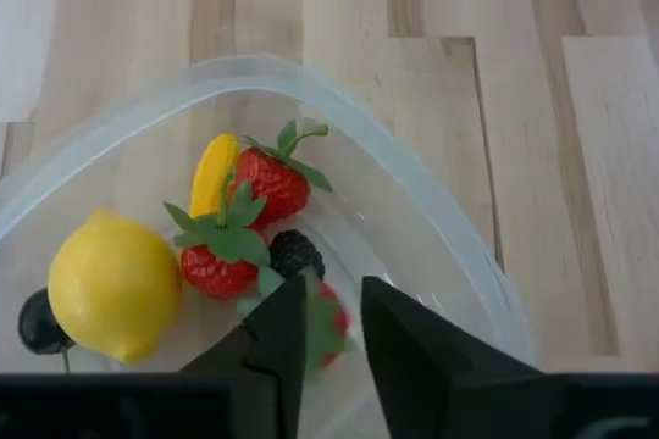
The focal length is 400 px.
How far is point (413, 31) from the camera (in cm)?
20.2
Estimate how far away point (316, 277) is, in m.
0.152
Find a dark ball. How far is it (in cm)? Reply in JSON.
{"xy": [43, 322], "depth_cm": 14.6}
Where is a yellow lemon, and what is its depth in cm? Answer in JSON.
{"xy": [115, 284], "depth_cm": 12.6}
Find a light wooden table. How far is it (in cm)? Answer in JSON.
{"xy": [588, 159], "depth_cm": 18.3}
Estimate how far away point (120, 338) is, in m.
0.124
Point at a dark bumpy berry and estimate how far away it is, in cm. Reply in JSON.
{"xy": [295, 254], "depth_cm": 15.0}
